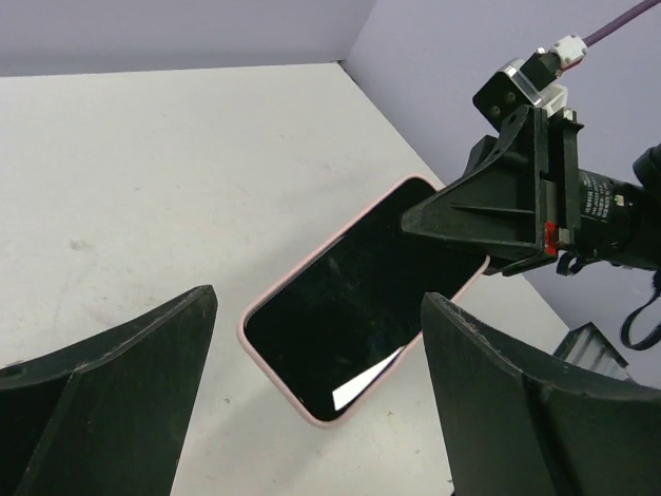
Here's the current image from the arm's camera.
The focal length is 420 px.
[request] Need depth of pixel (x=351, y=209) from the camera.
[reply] 64.7 cm or so.
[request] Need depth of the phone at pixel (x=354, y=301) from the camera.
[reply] 22.5 cm or so.
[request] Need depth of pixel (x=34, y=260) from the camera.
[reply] 40.3 cm or so.
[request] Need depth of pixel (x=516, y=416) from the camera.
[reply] 7.2 cm or so.
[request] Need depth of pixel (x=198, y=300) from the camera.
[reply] 13.3 cm or so.
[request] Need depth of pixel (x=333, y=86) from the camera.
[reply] 83.3 cm or so.
